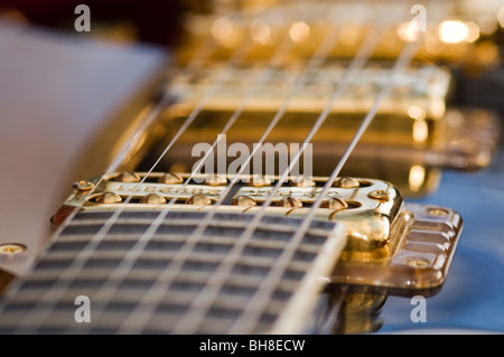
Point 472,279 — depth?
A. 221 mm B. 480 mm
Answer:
A. 221 mm
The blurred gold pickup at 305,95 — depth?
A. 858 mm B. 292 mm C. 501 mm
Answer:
B. 292 mm
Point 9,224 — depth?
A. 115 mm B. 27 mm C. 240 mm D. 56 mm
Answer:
C. 240 mm
